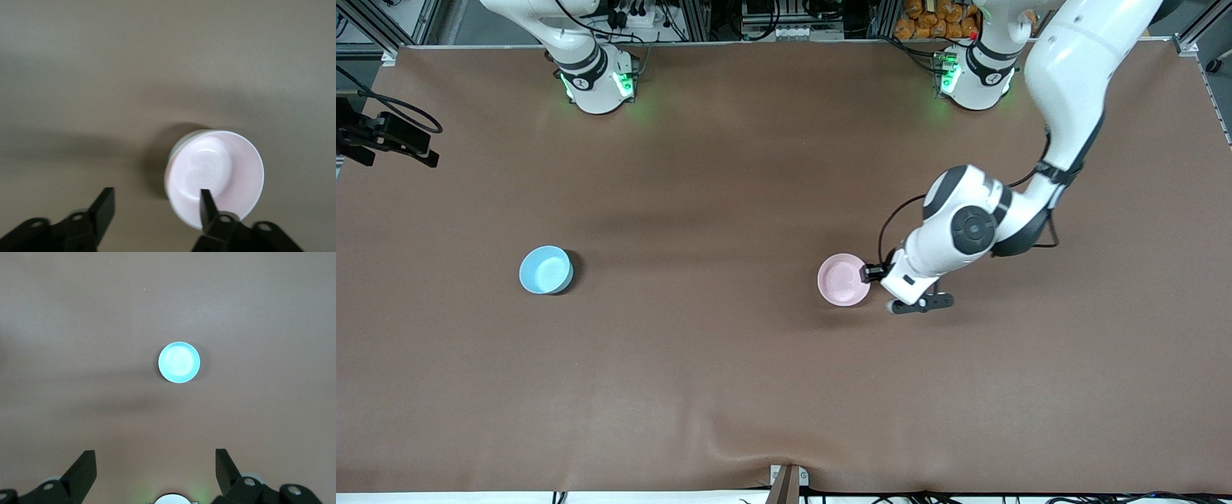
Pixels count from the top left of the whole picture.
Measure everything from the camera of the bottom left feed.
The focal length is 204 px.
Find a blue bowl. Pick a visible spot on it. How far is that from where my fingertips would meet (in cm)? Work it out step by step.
Where the fingertips would meet: pixel (155, 452), depth: about 16.4 cm
Blue bowl: pixel (179, 362), depth: about 61.6 cm
Forward = object depth - fingertip depth = 61.6 - 16.4 = 45.2 cm
Right of the fingertips: about 4.1 cm
Down from the fingertips: about -10.9 cm
Total distance = sqrt(forward^2 + right^2 + down^2) = sqrt(45.2^2 + 4.1^2 + (-10.9)^2) = 46.7 cm
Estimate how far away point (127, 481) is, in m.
0.713
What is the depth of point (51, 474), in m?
0.705
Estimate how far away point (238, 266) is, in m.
0.563
